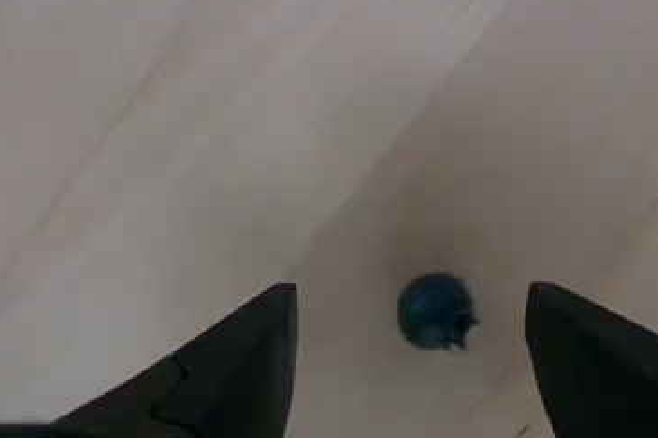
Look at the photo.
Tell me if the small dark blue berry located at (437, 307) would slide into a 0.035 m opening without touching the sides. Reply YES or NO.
YES
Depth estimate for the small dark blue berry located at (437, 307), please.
Somewhere near 115 mm.
